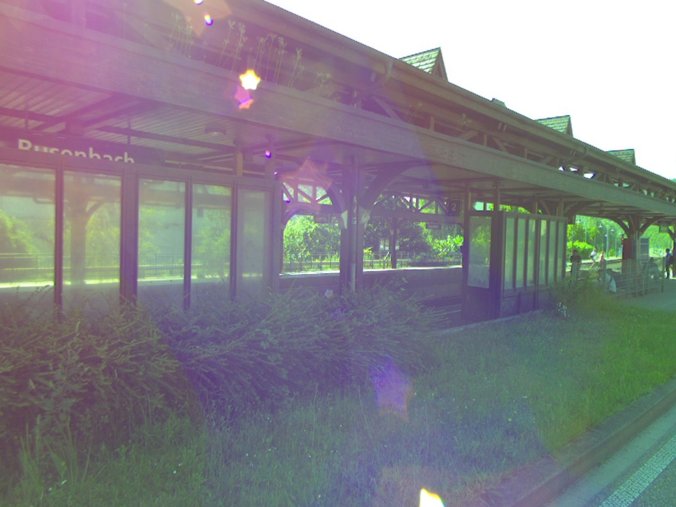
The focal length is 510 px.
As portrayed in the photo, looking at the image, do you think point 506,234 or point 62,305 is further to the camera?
point 506,234

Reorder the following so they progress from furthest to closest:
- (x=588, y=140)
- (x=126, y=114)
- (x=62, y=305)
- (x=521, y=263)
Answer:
(x=588, y=140), (x=521, y=263), (x=126, y=114), (x=62, y=305)

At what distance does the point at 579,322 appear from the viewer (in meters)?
9.62

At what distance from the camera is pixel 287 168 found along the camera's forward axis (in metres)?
9.76

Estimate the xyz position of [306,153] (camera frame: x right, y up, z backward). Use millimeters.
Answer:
(-495, 1501, -7907)

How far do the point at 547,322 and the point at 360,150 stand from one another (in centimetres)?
476

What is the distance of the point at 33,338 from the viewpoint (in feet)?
32.6

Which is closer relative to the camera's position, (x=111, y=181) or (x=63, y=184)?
(x=63, y=184)

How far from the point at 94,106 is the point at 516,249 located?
896 cm

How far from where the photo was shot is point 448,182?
1221 centimetres

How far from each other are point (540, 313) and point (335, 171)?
5.00 metres

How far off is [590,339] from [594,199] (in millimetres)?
9382

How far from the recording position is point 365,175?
1071 centimetres

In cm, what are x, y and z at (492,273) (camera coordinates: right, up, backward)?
(322, -40, -1092)

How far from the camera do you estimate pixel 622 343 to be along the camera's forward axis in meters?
7.58

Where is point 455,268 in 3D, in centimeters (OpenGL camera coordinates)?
(754, -91, -3353)

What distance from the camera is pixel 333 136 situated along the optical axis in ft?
20.0

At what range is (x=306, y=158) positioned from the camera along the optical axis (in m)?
8.39

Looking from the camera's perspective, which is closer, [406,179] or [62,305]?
[62,305]

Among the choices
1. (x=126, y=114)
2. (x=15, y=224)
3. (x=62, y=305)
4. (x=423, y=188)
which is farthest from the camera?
(x=423, y=188)

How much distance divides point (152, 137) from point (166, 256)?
7.57 ft

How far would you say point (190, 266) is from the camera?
17.2ft

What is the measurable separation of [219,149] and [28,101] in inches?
116
